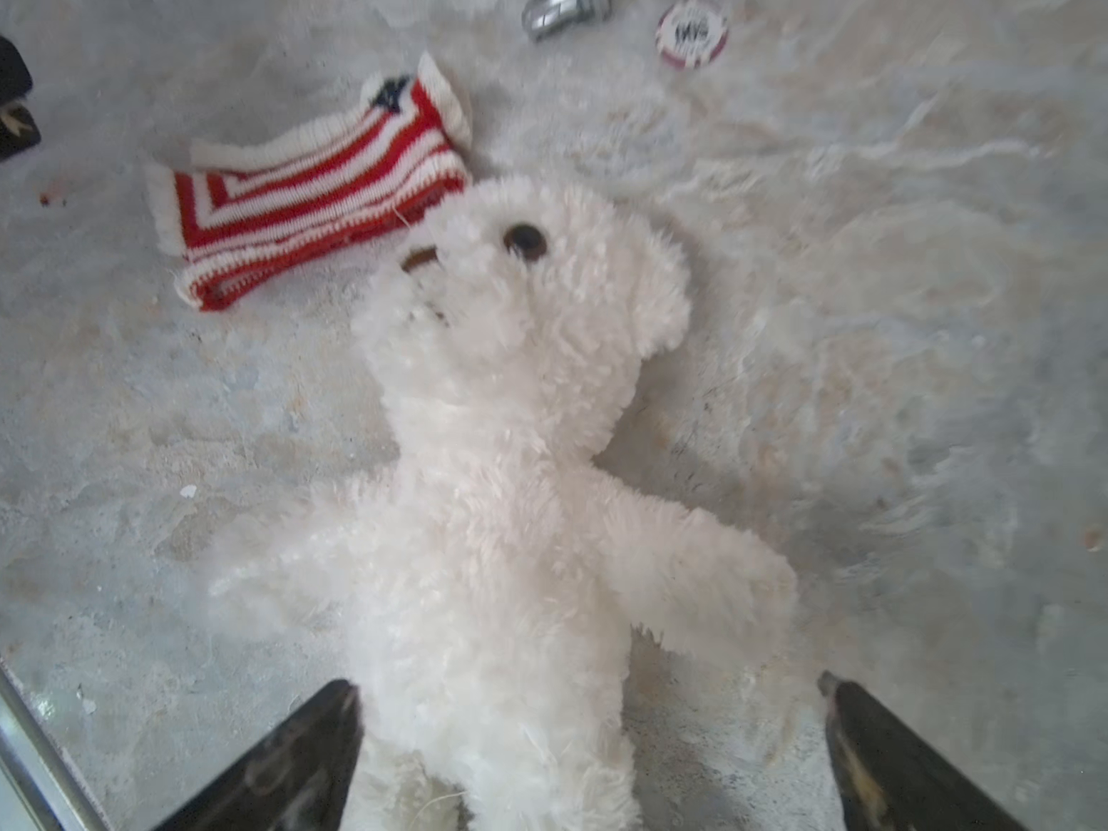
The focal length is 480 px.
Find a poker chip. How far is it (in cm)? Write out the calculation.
Pixel: (689, 38)
Endpoints: (656, 33), (727, 33)
Size in pixels = 727 - 656 = 71 px
Physical size ≈ 4.0 cm
Distance = focal length × physical size / size in pixels = 480 × 4.0 / 71 = 27.0 cm
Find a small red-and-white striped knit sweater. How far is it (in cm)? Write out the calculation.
Pixel: (347, 178)
Endpoints: (160, 248), (465, 109)
Size in pixels = √((465 - 160)² + (248 - 109)²) = 335 px
Physical size ≈ 18.7 cm
Distance = focal length × physical size / size in pixels = 480 × 18.7 / 335 = 26.8 cm
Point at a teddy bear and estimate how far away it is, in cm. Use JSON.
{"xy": [490, 561], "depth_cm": 15.4}
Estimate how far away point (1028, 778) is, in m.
0.197
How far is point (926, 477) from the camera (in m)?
0.222
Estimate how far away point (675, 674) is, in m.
0.220
